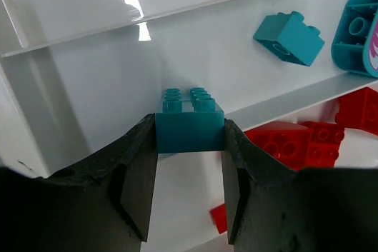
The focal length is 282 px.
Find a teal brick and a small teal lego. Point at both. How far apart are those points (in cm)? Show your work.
Teal brick: at (288, 38), depth ≈ 17.1 cm
Small teal lego: at (189, 123), depth ≈ 13.6 cm
Gap in the image plane ≈ 7.6 cm
Depth gap = 17.1 − 13.6 = 3.5 cm
Total distance = √(gap in the image plane² + depth gap²) = √(7.6² + 3.5²) = 8.4 cm
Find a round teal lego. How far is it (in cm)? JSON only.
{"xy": [376, 29], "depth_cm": 18.8}
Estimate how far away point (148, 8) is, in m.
0.173
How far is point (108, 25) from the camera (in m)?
0.169
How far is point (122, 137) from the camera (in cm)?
11.0
